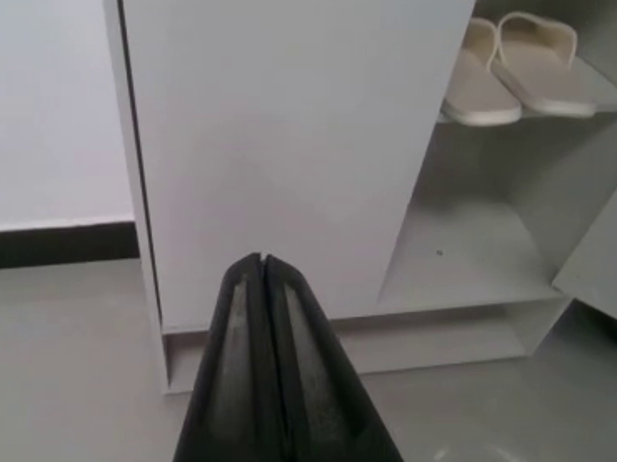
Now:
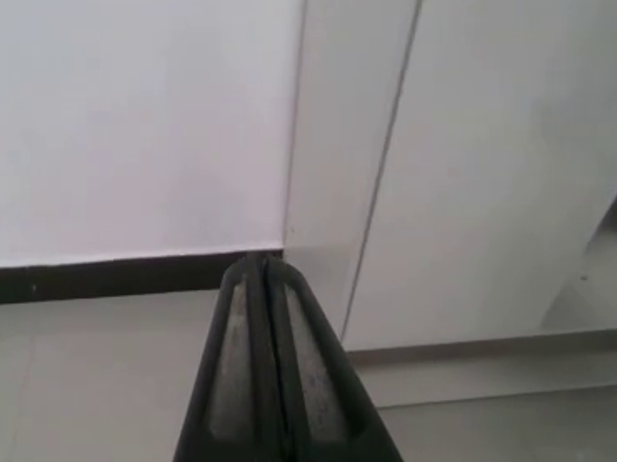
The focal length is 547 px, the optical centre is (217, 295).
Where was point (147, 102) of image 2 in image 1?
out of view
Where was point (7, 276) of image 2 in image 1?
out of view
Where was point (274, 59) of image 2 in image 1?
[87, 17]
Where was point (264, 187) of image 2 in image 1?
[109, 157]
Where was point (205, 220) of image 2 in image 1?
[54, 193]
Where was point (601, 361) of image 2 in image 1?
[468, 338]
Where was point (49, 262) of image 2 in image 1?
out of view
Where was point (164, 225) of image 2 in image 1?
[10, 198]
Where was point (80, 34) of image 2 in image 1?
out of view
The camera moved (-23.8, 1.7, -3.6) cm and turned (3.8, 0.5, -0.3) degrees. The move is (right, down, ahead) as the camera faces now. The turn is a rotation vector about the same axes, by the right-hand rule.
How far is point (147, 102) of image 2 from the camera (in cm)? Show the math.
In image 1: out of view, so can't triangulate
Depth by eye ≈ 73.8 cm
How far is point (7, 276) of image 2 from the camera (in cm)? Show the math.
In image 1: out of view, so can't triangulate
Depth by eye ≈ 88.8 cm
